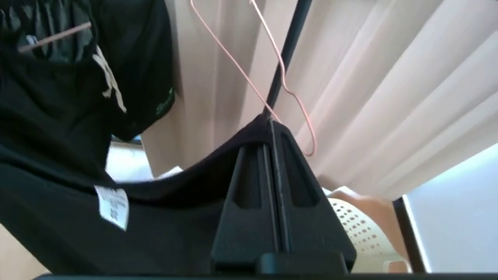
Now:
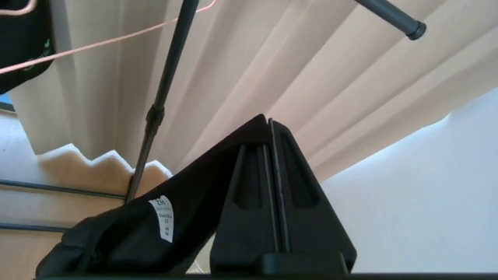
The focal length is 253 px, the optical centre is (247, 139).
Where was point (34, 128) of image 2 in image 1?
[153, 156]
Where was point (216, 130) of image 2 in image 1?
[303, 141]
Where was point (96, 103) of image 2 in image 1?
[198, 129]
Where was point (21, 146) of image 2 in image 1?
[142, 172]
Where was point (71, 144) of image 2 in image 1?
[177, 166]
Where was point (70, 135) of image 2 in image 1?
[177, 160]
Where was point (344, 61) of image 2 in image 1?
[437, 53]
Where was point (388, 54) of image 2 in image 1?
[496, 34]
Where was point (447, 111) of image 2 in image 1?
out of view
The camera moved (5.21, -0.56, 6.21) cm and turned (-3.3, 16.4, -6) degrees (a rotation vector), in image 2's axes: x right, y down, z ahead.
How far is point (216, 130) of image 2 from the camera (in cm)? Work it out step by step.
In image 1: (303, 141)
Lens distortion: small
With the camera's turn undone = (303, 141) rotated by (3.3, -16.4, 6) degrees = (230, 128)
Shift in x = 230 - 216 = 14 px
Pixels from centre = 230 - 247 = -17 px
Depth = (focal length × move right - pixels from centre × move ahead) / shift = (253 × 5.21 - (-17) × 6.21) / 14 = (1318.13 - (-105.57)) / 14 = 1423.7 / 14 = 101.7 cm
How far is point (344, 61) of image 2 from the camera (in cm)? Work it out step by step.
In image 1: (437, 53)
Lens distortion: small
With the camera's turn undone = (437, 53) rotated by (3.3, -16.4, 6) degrees = (351, 65)
Shift in x = 351 - 344 = 7 px, too small to triangulate
Estimated depth ≈ 70.4 cm
